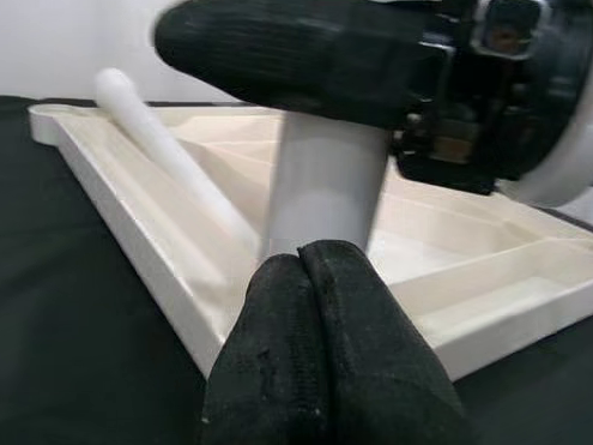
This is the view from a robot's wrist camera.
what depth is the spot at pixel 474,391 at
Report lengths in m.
0.243
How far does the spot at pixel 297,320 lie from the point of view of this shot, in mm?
68
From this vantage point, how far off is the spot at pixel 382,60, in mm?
115
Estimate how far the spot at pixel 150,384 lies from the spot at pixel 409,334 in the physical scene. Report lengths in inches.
6.6
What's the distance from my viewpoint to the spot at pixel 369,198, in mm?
142
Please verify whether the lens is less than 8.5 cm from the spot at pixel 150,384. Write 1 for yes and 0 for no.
0
